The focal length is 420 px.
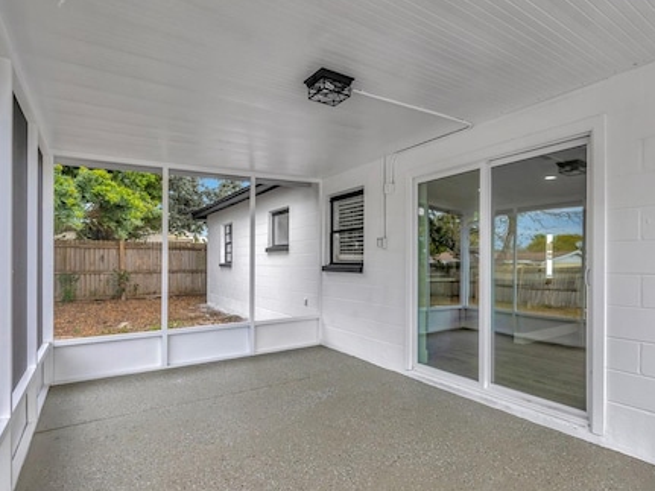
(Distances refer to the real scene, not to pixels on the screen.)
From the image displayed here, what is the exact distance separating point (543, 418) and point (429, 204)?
2367 mm

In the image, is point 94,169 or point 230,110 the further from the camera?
point 94,169

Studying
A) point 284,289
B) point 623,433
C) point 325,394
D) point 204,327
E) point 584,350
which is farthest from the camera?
point 284,289

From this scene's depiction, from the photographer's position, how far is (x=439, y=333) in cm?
436

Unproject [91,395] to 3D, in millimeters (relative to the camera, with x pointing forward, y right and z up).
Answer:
(4192, -2208, -1444)

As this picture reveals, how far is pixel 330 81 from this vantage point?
2815 millimetres

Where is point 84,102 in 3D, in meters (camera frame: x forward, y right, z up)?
(3.44, -1.80, 1.06)

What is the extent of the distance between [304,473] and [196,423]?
1254 millimetres

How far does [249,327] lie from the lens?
565cm

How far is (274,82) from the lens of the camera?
298 cm

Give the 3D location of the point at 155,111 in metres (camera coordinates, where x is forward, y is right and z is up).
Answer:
(3.60, -1.35, 1.06)

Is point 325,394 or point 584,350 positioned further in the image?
point 325,394

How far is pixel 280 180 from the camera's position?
6.10 metres

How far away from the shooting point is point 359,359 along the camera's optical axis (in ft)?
17.2

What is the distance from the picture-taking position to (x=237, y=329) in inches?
220

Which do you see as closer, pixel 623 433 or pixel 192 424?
pixel 623 433

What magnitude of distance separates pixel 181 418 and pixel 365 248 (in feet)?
9.26

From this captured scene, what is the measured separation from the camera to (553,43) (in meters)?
2.34

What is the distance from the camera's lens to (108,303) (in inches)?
204

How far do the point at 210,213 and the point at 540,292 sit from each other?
6.01 m

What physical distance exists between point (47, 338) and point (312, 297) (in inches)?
122

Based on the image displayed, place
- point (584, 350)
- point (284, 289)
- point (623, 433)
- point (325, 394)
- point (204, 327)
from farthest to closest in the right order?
point (284, 289), point (204, 327), point (325, 394), point (584, 350), point (623, 433)

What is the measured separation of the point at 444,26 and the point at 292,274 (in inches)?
193
